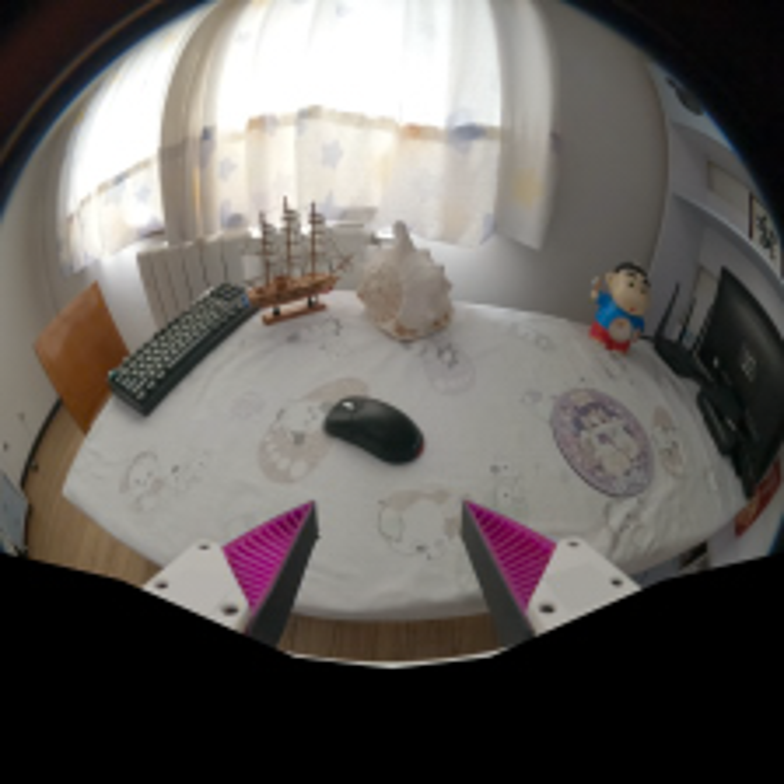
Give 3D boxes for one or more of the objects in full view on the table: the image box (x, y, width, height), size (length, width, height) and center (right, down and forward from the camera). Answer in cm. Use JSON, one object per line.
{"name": "black computer mouse", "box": [326, 396, 98, 70], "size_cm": [11.7, 6.1, 2.8], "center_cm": [-1.9, 4.5, 37.1]}

